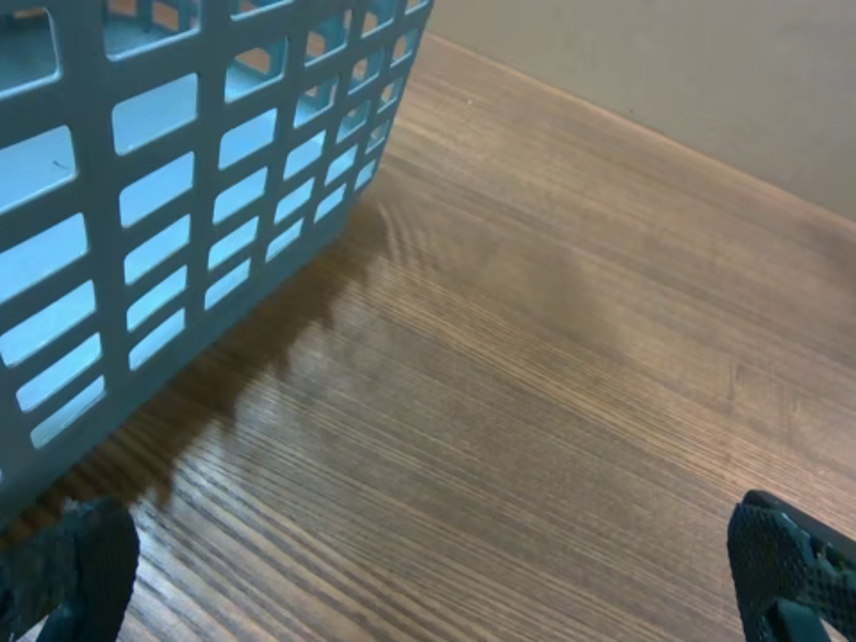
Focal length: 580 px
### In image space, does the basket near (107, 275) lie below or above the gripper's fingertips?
above

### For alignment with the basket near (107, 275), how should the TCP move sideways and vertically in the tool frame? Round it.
0.09 metres to the left, then 0.02 metres up

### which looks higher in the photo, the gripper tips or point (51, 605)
the gripper tips

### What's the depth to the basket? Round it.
roughly 0.15 metres

